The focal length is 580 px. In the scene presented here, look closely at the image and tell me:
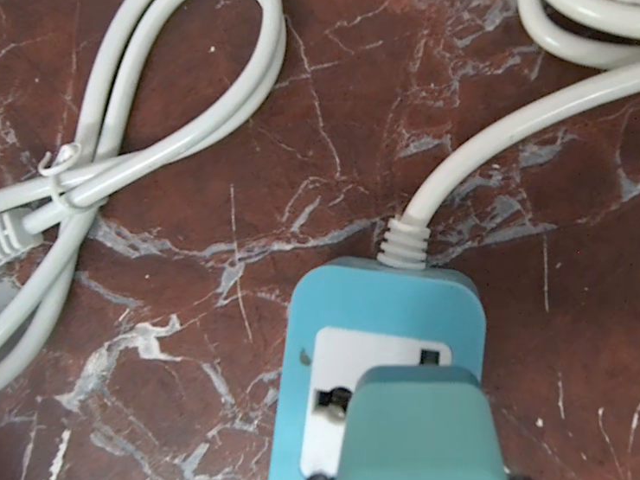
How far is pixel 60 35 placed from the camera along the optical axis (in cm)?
19.8

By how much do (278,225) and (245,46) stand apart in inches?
2.12

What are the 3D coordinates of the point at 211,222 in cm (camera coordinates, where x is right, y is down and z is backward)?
(-3.2, -0.6, -18.8)

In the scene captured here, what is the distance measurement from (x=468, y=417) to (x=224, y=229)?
0.108 metres

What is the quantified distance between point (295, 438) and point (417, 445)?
0.215ft

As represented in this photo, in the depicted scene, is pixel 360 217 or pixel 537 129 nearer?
pixel 537 129

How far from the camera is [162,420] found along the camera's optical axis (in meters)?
0.192

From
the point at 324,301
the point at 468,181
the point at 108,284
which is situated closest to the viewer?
the point at 324,301

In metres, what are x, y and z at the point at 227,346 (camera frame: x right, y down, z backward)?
(-0.026, 0.029, -0.188)

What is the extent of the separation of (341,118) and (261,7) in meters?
0.042

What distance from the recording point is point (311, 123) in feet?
0.593

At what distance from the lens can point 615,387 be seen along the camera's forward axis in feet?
0.536

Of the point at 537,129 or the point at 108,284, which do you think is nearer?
the point at 537,129

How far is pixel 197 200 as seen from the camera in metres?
0.189

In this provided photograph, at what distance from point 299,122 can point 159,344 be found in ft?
0.248

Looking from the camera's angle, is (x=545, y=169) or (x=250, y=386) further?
(x=250, y=386)

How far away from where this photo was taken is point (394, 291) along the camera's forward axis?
146 mm

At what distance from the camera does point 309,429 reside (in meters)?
0.151

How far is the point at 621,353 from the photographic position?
0.534ft

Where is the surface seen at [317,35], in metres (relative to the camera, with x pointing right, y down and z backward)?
(0.000, -0.060, -0.180)

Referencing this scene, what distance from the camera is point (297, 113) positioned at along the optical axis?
0.596 ft

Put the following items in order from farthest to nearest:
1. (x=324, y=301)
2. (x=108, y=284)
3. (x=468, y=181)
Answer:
(x=108, y=284), (x=468, y=181), (x=324, y=301)
